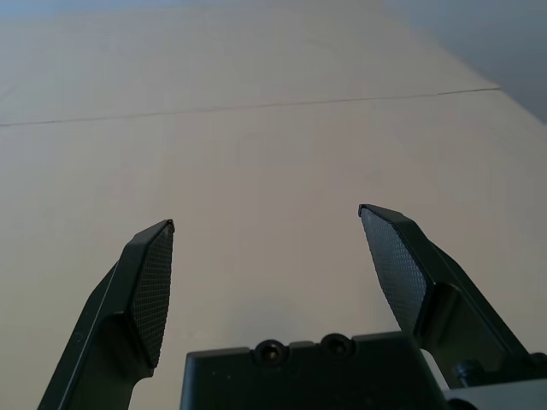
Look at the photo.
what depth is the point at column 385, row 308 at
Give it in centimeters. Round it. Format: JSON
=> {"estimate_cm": 20}
